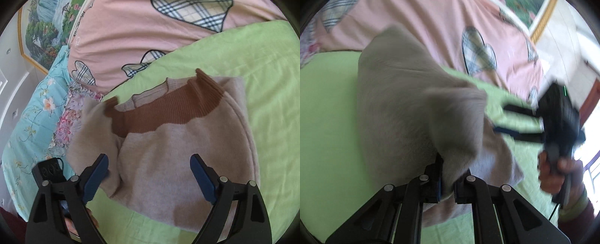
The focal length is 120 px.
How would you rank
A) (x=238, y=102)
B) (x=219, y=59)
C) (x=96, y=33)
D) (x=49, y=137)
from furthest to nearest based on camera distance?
(x=49, y=137), (x=96, y=33), (x=219, y=59), (x=238, y=102)

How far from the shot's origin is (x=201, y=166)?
3.45 inches

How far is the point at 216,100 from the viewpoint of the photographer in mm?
162

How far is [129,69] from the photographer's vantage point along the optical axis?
422mm

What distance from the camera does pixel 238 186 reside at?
5.7 centimetres

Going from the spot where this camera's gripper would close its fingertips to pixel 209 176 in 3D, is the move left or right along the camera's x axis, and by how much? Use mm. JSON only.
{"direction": "right", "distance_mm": 46}

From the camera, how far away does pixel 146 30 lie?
24.7 cm

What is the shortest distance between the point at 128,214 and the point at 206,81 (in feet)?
1.019

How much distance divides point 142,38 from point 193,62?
0.558 ft

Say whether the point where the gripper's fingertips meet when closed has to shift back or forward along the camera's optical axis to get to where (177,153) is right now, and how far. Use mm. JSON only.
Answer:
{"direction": "forward", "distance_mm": 50}

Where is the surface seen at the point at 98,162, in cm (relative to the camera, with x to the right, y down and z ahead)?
(-4.4, 3.4, 9.1)

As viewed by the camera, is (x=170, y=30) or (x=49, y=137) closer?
(x=170, y=30)

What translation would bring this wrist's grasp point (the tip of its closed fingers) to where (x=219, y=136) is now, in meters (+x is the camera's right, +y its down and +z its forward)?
(0.104, -0.017, 0.019)

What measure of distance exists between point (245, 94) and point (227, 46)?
0.446 feet

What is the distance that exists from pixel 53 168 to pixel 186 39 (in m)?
0.462

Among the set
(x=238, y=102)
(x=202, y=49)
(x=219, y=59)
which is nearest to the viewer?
(x=238, y=102)

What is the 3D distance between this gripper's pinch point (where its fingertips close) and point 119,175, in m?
0.127

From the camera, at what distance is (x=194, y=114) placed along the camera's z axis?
7.73 inches

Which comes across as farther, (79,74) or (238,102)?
(79,74)

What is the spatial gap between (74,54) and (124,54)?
281 millimetres

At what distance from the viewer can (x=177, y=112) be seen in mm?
223

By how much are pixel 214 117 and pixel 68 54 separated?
87.8 centimetres

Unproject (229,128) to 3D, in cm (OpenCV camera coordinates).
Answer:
(11.3, 0.7, 13.2)

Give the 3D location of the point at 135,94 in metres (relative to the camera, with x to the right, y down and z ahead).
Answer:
(-0.045, -0.094, 0.367)

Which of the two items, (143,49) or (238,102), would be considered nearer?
(238,102)

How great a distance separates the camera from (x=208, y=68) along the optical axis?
0.212 m

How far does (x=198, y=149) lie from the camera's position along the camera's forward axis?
16.9 cm
